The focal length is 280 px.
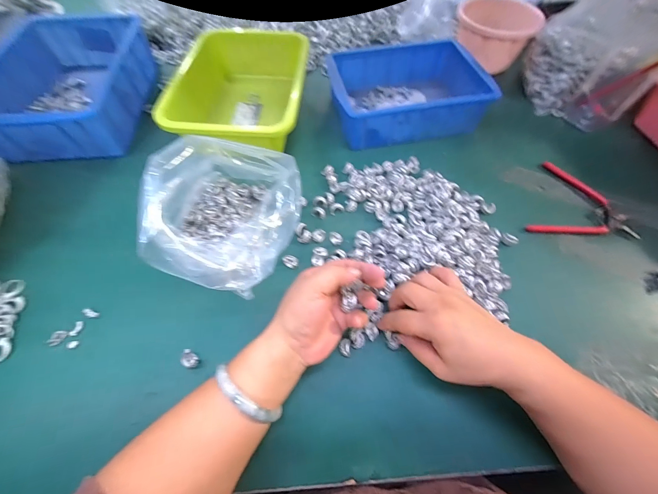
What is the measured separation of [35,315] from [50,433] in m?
0.13

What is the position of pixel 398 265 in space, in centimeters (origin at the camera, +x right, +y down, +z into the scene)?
(8.5, 2.3, 33.5)

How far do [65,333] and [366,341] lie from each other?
33.3 centimetres

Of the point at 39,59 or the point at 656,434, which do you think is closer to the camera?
the point at 656,434

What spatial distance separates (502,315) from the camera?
0.31 meters

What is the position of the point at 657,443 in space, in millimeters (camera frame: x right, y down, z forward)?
(259, 154, 217)

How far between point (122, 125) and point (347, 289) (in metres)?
0.44

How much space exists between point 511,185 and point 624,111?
0.21 metres

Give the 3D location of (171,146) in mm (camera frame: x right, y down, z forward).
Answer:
(-130, -83, 228)

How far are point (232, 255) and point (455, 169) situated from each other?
37.7cm

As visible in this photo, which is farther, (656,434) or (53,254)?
(53,254)

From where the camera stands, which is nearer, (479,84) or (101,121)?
(101,121)

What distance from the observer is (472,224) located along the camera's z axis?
357mm

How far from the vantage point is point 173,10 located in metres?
0.59

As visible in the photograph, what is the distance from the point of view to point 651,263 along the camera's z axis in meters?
0.35

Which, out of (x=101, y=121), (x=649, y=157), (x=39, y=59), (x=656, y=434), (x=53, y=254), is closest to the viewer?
(x=656, y=434)

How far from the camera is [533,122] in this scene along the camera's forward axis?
48.1cm

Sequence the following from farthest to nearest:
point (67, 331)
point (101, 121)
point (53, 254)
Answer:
point (101, 121)
point (53, 254)
point (67, 331)

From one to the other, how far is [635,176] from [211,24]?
2.757 feet

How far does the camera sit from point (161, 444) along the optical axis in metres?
0.20

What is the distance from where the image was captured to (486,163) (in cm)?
45.6

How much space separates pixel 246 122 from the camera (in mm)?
478

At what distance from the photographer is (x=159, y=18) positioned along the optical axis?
578 mm
